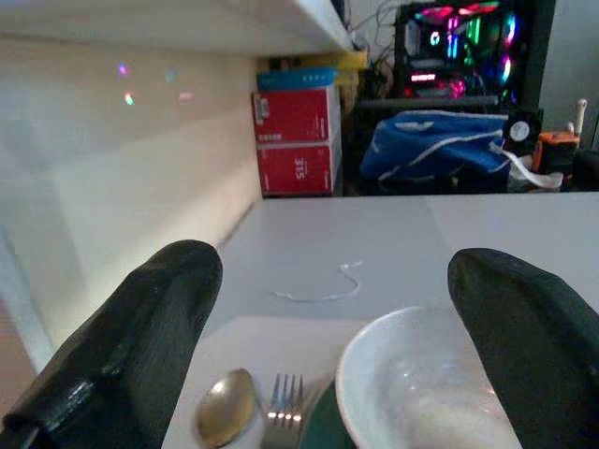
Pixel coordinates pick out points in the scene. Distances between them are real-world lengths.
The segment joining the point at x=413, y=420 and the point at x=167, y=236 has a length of 302 mm.
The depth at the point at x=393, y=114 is 1082 mm.
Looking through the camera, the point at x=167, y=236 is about 418 mm away.
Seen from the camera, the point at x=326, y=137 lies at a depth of 759 mm.
